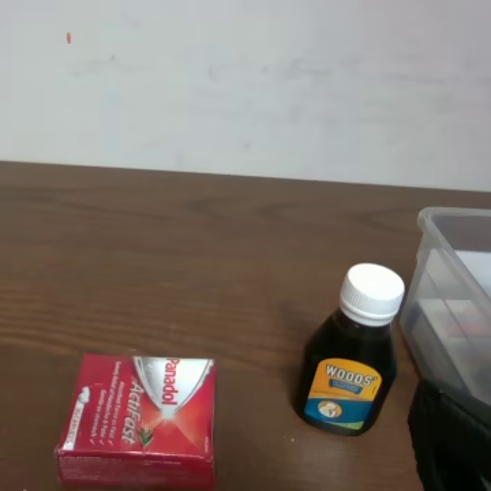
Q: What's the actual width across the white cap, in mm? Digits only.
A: 31
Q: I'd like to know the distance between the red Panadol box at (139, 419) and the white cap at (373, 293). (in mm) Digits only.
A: 144
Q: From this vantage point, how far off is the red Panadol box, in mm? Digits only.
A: 249
